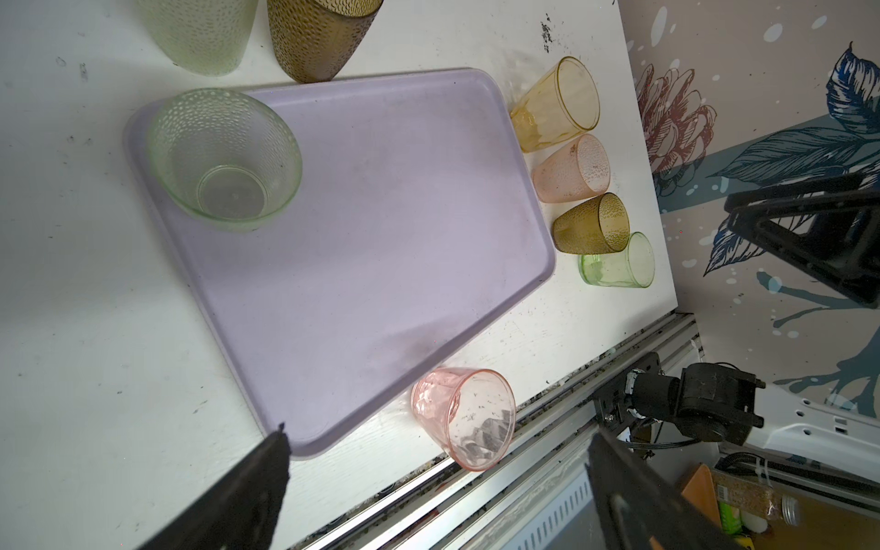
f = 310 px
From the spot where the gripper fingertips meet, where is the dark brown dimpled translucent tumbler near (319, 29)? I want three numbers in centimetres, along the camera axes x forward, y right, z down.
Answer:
(12.1, -8.2, -20.5)
